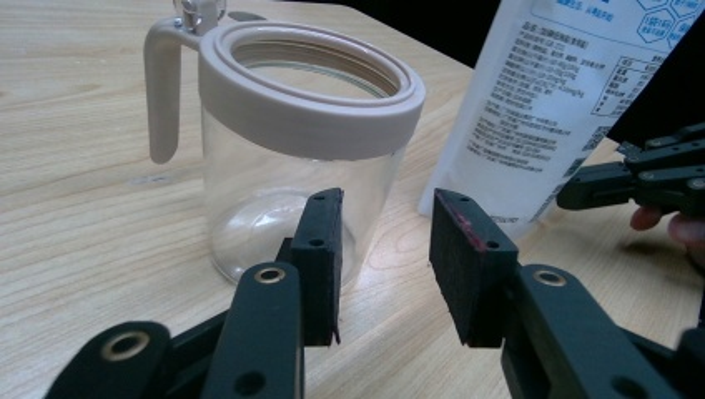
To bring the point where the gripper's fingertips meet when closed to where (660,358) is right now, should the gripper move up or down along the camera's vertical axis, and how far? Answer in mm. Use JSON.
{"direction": "down", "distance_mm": 19}

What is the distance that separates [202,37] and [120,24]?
0.947ft

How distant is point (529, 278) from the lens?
0.226 feet

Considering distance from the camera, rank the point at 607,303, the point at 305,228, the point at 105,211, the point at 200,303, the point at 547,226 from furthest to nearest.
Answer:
1. the point at 547,226
2. the point at 607,303
3. the point at 105,211
4. the point at 200,303
5. the point at 305,228

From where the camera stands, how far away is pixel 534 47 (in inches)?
6.08

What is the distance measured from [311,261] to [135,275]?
11.3cm

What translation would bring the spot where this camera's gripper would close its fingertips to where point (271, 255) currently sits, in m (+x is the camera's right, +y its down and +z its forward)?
(-0.040, 0.013, 0.023)

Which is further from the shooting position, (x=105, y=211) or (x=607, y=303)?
(x=607, y=303)

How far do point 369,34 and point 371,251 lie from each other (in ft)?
1.43

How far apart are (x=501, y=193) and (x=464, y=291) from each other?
131mm

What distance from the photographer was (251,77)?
4.02 inches

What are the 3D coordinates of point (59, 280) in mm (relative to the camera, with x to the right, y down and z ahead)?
(-115, 31, 140)

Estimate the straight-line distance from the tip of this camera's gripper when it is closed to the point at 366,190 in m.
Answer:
0.02

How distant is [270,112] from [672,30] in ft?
0.53

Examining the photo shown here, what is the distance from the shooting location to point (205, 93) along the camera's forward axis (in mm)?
113

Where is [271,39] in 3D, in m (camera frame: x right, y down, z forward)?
(-0.032, -0.064, 0.143)

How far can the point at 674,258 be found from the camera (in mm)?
261

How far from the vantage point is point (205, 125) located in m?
0.12

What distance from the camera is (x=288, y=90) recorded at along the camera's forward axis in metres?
0.10

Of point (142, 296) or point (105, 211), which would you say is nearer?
point (142, 296)

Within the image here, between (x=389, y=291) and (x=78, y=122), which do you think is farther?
(x=78, y=122)

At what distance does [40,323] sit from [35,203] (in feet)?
0.22

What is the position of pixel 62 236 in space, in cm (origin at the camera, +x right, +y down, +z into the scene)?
(-12.5, 1.6, 15.4)

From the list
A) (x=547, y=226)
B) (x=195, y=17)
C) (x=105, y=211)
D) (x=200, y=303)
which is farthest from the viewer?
(x=547, y=226)

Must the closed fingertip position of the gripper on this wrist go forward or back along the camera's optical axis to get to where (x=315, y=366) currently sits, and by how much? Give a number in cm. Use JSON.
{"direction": "forward", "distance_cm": 2.5}

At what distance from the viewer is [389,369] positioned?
0.14m

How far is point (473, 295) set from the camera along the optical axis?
0.08 metres
